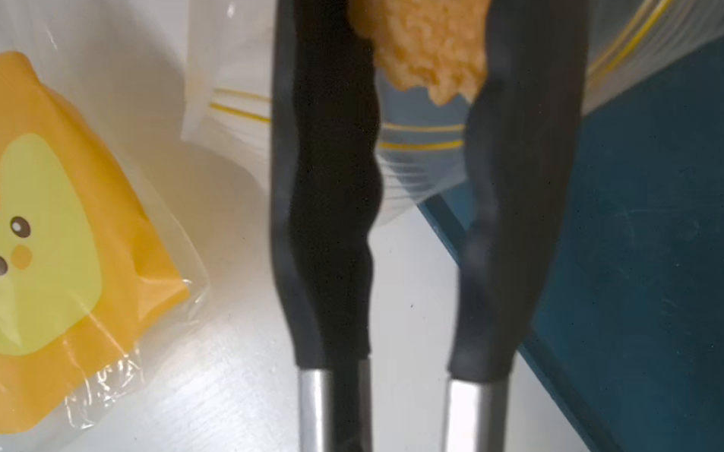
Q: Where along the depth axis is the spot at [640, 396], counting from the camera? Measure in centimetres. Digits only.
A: 18.8
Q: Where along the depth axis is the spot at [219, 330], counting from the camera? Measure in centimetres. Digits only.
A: 21.6
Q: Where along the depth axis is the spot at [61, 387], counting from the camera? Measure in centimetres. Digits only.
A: 19.9
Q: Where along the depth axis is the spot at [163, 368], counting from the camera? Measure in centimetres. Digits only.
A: 21.7
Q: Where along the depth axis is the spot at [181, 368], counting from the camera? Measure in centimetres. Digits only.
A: 21.6
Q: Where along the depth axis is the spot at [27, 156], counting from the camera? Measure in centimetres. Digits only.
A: 18.6
